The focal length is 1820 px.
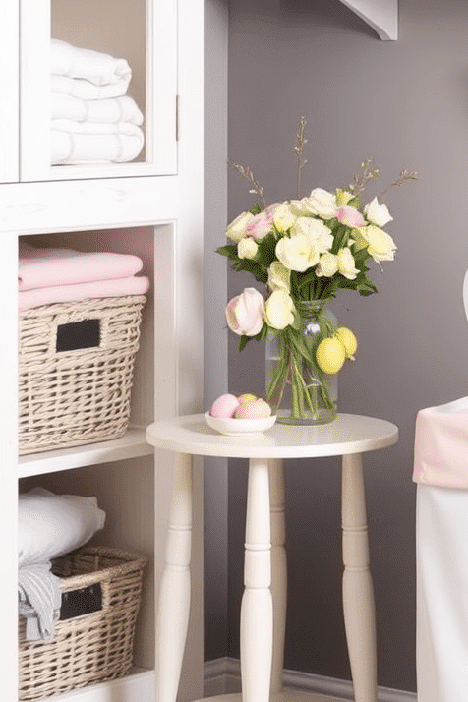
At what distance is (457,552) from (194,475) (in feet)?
2.00

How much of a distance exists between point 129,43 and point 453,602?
99 centimetres

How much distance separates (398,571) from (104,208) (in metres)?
0.87

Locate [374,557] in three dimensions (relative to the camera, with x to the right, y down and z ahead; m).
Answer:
(0.25, 0.36, 3.22)

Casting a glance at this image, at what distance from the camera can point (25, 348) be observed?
2.74 metres

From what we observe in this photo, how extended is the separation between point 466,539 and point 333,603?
2.78 ft

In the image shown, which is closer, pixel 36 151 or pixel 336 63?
pixel 36 151

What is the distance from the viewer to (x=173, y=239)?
2.91 meters

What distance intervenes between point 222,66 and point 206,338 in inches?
19.9

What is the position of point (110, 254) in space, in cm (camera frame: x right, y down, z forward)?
(-19, -15, 287)

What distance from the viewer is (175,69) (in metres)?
2.86

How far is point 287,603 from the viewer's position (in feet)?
10.8

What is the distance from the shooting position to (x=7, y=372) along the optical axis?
2.69 meters

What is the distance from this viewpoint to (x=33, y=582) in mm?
2792

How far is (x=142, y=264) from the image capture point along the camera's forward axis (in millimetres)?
2923

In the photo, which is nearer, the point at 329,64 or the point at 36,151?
the point at 36,151

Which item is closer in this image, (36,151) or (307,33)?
(36,151)

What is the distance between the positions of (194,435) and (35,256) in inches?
14.2

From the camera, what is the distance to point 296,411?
2.83 meters

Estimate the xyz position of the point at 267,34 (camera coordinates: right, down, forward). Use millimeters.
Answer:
(61, -577, 3295)

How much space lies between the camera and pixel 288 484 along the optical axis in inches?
132
